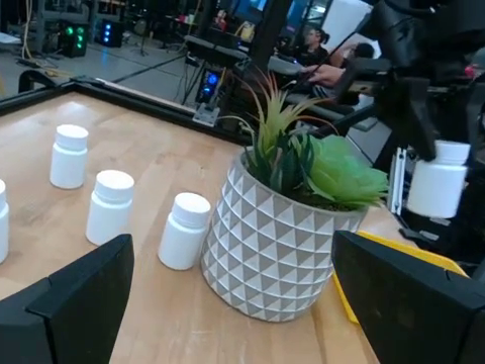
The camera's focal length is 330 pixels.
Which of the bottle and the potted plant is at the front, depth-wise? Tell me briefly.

Should be the potted plant.

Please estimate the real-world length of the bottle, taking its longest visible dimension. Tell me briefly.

close to 7.6 centimeters

